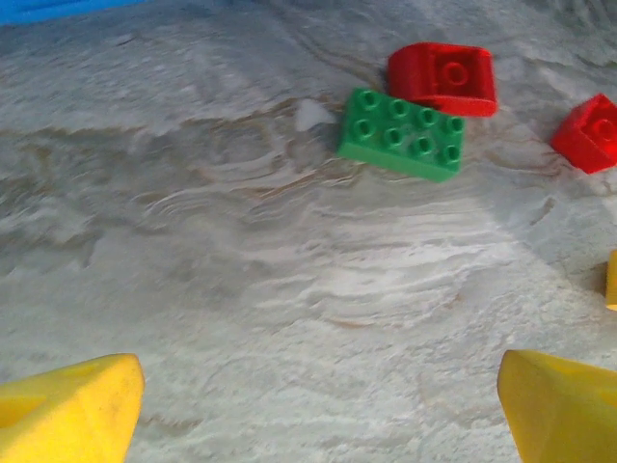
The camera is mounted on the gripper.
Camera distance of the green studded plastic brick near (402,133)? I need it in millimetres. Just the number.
188

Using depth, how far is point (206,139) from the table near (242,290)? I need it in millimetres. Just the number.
79

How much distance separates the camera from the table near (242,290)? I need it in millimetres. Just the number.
185

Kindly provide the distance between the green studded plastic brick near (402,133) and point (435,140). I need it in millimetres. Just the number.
20

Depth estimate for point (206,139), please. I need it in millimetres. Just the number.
193

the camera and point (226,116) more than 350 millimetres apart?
No

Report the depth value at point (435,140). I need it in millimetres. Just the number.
195

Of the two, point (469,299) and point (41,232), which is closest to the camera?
point (41,232)

